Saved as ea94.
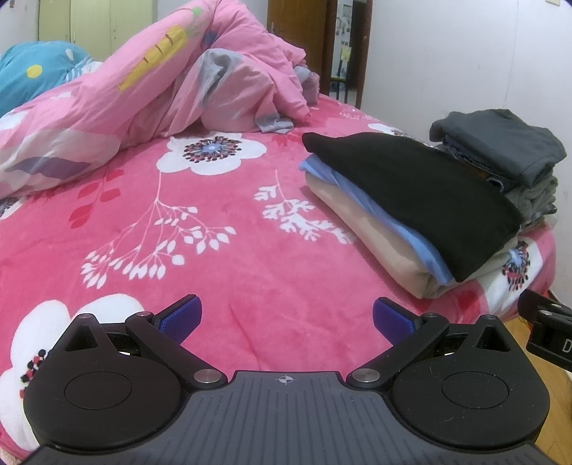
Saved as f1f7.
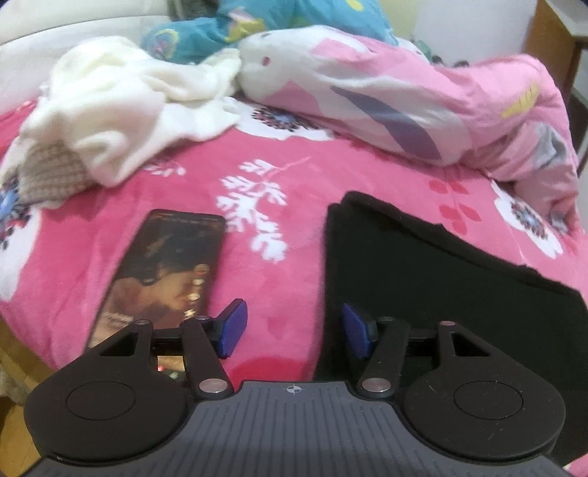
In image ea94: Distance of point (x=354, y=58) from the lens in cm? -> 251.2 cm from the camera.
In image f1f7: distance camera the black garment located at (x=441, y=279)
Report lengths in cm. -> Approximately 24.0 cm.
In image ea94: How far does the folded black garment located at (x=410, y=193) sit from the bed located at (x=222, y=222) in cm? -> About 23.7 cm, straight-line.
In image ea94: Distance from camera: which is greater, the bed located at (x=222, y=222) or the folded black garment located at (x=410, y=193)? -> Probably the bed.
